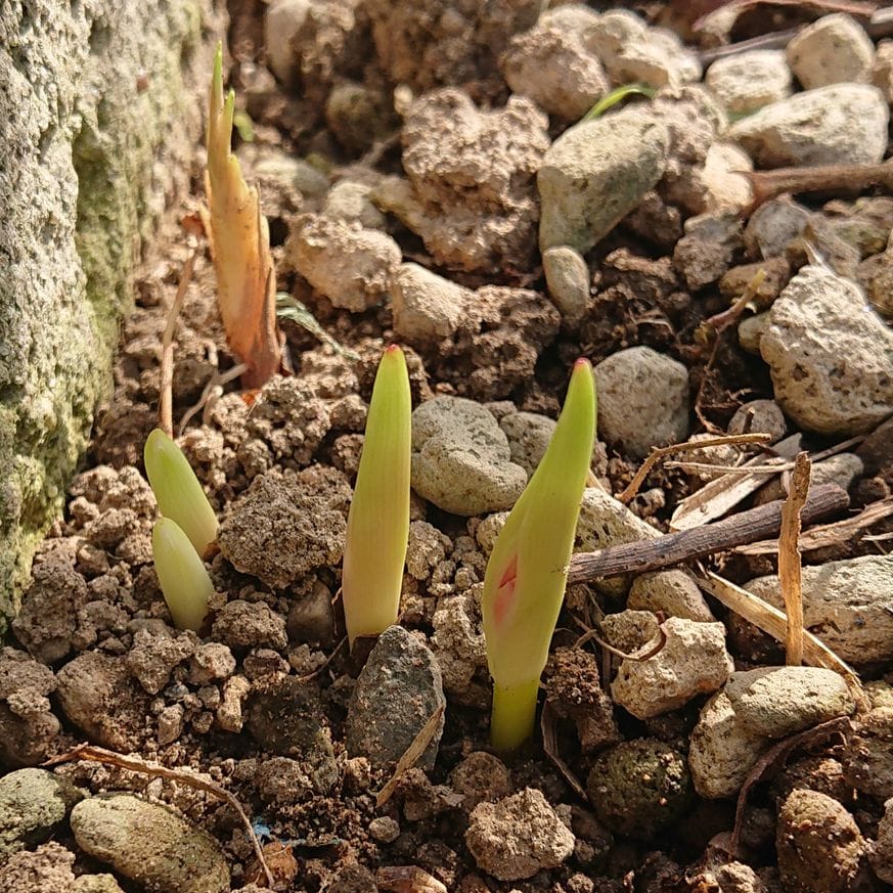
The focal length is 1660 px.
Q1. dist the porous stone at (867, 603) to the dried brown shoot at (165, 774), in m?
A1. 0.138

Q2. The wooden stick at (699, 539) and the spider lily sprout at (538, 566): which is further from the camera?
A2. wooden stick

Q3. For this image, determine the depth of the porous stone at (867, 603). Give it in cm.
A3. 32.0

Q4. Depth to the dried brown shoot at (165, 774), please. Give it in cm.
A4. 30.4

